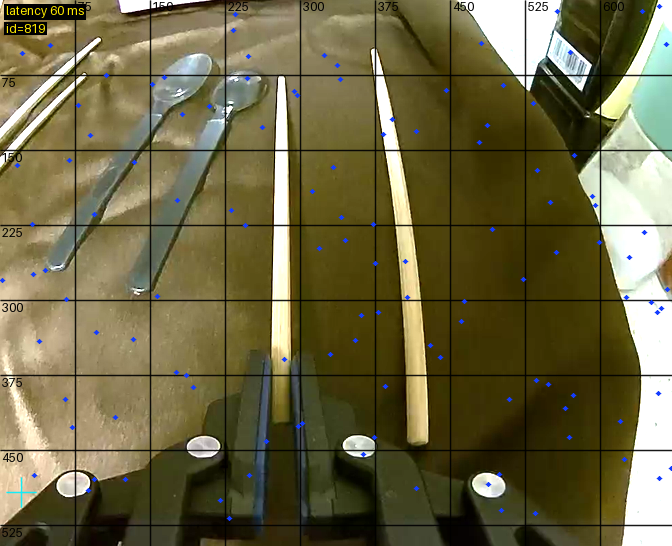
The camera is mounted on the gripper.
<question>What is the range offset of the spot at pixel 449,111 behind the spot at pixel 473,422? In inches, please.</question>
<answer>About 3.1 inches further away.</answer>
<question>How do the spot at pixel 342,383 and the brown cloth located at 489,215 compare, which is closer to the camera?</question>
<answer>The spot at pixel 342,383 is closest.</answer>
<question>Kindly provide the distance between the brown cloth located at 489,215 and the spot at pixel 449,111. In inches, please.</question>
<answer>About 2.8 inches, straight-line.</answer>
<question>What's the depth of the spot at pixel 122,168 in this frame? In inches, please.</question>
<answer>Close to 7.6 inches.</answer>
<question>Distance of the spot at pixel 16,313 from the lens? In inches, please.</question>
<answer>That's 5.8 inches.</answer>
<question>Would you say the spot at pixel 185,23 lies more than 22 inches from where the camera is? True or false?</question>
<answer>false</answer>
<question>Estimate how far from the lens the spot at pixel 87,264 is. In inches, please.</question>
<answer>6.4 inches from the camera.</answer>
